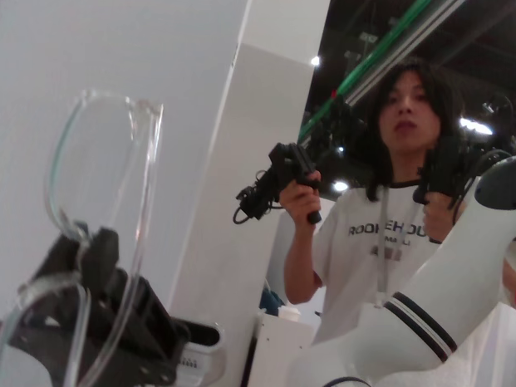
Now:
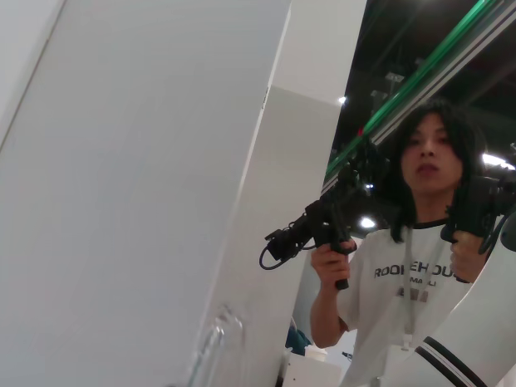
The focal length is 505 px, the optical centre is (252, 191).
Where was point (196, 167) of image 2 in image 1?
[163, 126]
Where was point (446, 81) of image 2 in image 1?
[419, 42]
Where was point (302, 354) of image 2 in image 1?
[276, 314]
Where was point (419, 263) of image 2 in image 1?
[394, 222]
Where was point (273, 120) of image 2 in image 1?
[245, 79]
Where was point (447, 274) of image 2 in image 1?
[421, 234]
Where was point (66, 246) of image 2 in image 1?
[26, 210]
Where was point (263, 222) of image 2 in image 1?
[236, 184]
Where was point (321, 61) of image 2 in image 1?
[294, 18]
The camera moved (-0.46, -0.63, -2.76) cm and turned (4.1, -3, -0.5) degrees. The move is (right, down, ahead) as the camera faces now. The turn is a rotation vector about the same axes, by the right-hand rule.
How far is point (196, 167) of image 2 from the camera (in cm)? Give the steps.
Same point in image 1: (163, 126)
Lens distortion: small
Without the rotation = (163, 126) rotated by (-4.1, 3, 0.5) degrees = (191, 162)
Parallax in x = 191 − 196 = -5 px, too small to triangulate
Depth by eye ≈ 82.3 cm
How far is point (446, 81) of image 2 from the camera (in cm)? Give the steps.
Same point in image 1: (419, 42)
Lens distortion: small
Without the rotation = (419, 42) rotated by (-4.1, 3, 0.5) degrees = (447, 80)
Parallax in x = 447 − 446 = 1 px, too small to triangulate
Depth by eye ≈ 346.8 cm
